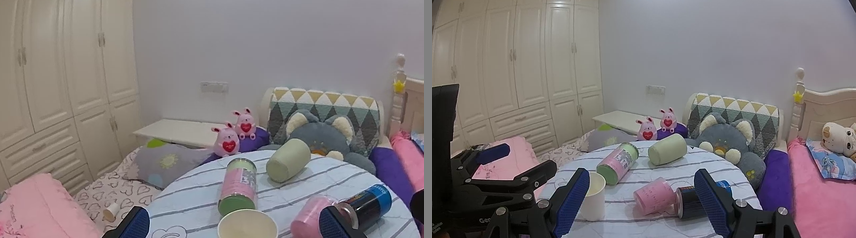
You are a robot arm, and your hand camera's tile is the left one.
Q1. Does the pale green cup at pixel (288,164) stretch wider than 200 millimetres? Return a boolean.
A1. False

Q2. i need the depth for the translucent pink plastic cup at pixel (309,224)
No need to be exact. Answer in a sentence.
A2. Its depth is about 276 millimetres.

